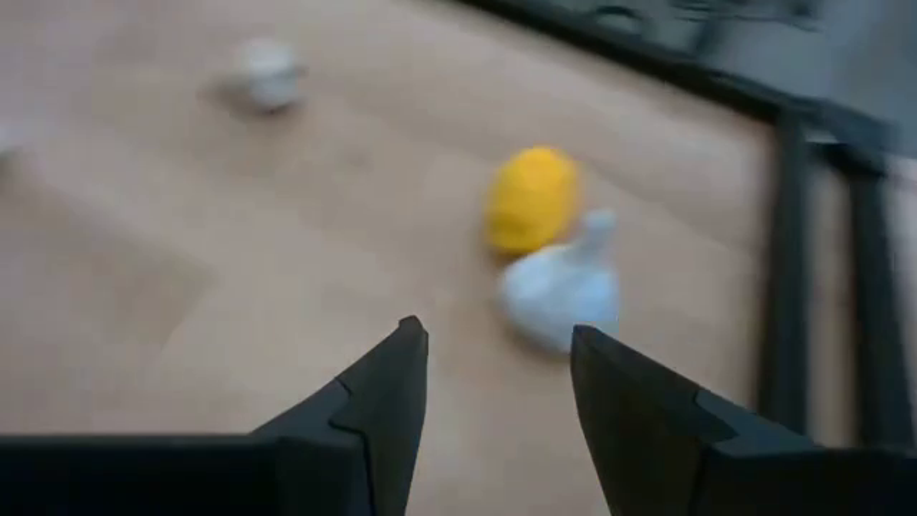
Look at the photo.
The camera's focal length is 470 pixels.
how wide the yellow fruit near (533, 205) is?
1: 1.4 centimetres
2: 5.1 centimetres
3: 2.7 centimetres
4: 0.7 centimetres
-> 2
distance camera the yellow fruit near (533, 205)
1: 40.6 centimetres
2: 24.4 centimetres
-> 2
